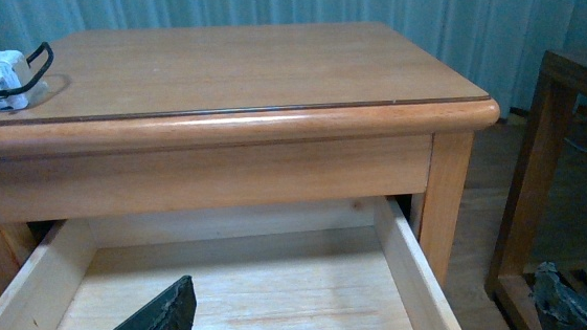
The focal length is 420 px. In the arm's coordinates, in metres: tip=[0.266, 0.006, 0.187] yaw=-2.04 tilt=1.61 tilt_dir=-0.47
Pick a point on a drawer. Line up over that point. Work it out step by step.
Drawer: at (407, 283)
Spot straight below the gripper: below the picture
Offset right in the picture ≈ 0.063 m
Offset up in the picture ≈ 0.226 m
Picture right, in the arm's axes = (cos(yaw), sin(yaw)) = (cos(-2.04), sin(-2.04)) = (-0.452, -0.892)
Picture up, in the arm's axes = (-sin(yaw), cos(yaw)) = (0.892, -0.452)
Move = offset right · picture right + offset up · picture up = 0.063 · (-0.452, -0.892) + 0.226 · (0.892, -0.452) = (0.173, -0.158) m
Target = tip + move = (0.266, 0.006) + (0.173, -0.158) = (0.439, -0.152) m
Length of the move = √(0.173² + (-0.158)²) = 0.234 m
Lined up to begin with (within 0.02 m)? 0.234 ≥ 0.02, so no
